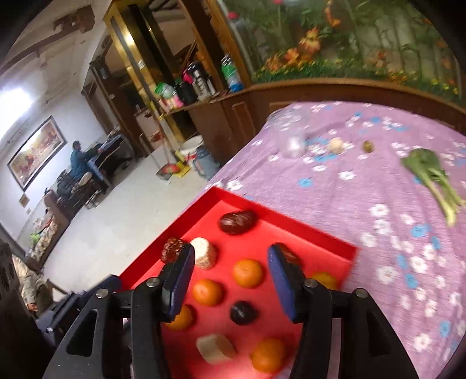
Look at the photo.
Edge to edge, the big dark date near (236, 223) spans 3.0 cm.
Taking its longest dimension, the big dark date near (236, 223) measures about 5.2 cm.
